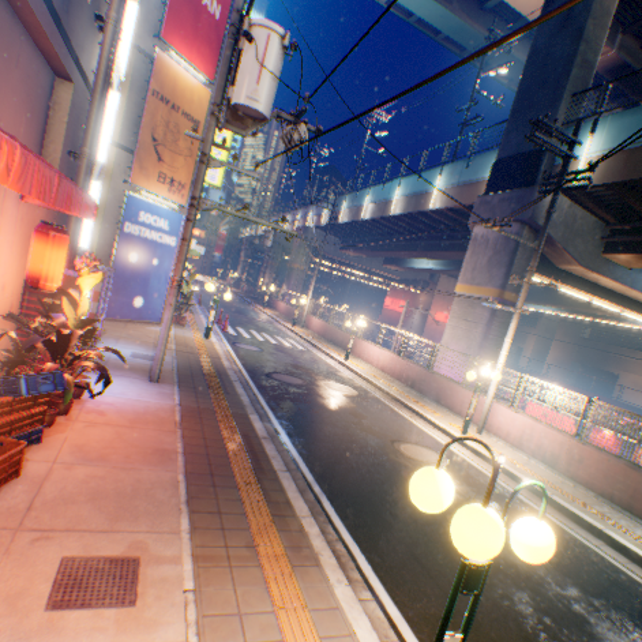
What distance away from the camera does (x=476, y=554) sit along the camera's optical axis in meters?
2.07

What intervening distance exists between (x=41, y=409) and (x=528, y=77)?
858 inches

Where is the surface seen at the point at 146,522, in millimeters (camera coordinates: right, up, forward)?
(-1940, -2290, 4925)

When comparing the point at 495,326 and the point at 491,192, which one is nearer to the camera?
the point at 495,326

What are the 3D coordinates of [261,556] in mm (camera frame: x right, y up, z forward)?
(-652, -2646, 4743)

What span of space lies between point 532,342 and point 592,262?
2129 inches

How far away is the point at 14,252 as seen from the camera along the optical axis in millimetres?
7204

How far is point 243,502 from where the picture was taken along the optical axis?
19.2 feet

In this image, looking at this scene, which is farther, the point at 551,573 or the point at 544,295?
the point at 544,295

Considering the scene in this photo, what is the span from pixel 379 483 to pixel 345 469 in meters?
0.72

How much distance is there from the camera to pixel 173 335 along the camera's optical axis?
653 inches

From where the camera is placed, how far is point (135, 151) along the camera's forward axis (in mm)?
15449

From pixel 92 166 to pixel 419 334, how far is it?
46982 millimetres

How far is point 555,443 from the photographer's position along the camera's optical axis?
11491 millimetres

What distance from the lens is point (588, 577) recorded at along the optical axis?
6351mm

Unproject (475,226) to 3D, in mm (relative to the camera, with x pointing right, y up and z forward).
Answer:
(7221, 4283, 20059)

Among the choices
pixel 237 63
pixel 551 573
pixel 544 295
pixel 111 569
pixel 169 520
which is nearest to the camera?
pixel 111 569

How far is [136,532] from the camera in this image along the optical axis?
472 cm

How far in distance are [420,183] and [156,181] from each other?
54.8ft

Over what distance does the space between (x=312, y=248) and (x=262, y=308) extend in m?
9.81

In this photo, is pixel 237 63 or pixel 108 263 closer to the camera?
pixel 237 63

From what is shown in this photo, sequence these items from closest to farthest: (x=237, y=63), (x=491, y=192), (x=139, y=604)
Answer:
(x=139, y=604) → (x=237, y=63) → (x=491, y=192)

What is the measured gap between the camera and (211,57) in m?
17.2
